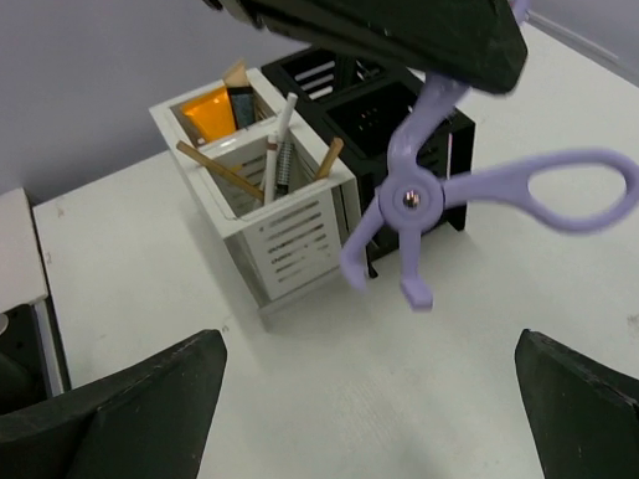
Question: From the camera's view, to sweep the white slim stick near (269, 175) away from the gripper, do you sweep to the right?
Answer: no

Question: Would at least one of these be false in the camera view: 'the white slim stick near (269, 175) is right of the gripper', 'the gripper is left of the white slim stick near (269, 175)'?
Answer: yes

